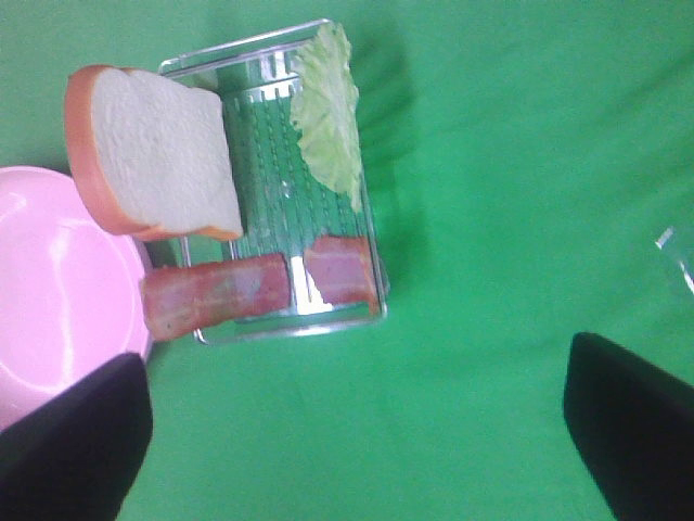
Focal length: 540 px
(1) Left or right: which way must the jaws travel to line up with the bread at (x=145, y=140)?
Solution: Left
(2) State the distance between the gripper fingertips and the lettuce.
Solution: Around 28.1 centimetres
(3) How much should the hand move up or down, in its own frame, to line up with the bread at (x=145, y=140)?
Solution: Up 1.4 centimetres
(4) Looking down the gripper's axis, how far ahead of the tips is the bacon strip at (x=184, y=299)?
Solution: Around 21.9 centimetres
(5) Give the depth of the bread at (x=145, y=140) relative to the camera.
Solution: Around 31.8 centimetres
